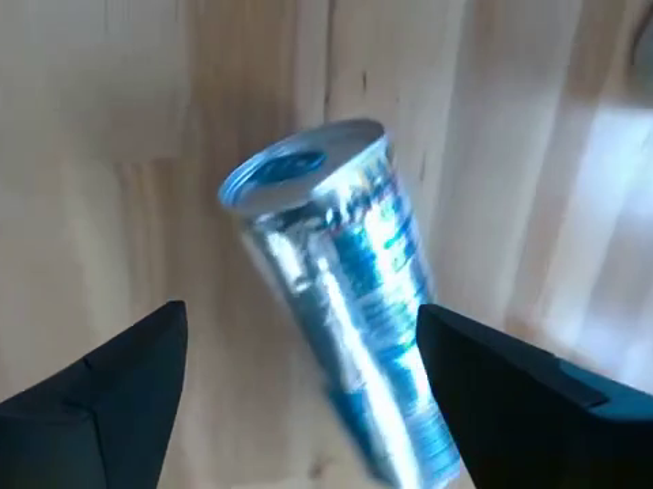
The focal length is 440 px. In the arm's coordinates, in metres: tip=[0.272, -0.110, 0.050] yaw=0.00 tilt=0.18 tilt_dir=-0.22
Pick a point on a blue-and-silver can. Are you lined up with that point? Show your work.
Blue-and-silver can: pixel (353, 284)
Going straight down, the gripper lands at: (272, 231)
Error right in the image ≈ 0.012 m
Error up in the image ≈ 0.005 m (as if seen from straight overhead; perspective puts the point's pixel below the landing spot)
Image right, in the arm's axes = (cos(yaw), sin(yaw)) = (cos(0.00), sin(0.00)) = (1.000, 0.000)
Image up, in the arm's axes = (-sin(yaw), cos(yaw)) = (0.000, 1.000)
Move = error right × image right + error up × image up = 0.012 × (1.000, 0.000) + 0.005 × (0.000, 1.000) = (0.012, 0.005) m
Goal = tip + move = (0.272, -0.110) + (0.012, 0.005) = (0.284, -0.105) m
Distance to move = √(0.012² + 0.005²) = 0.013 m
Lined up (within 0.02 m)? 0.013 < 0.02, so yes
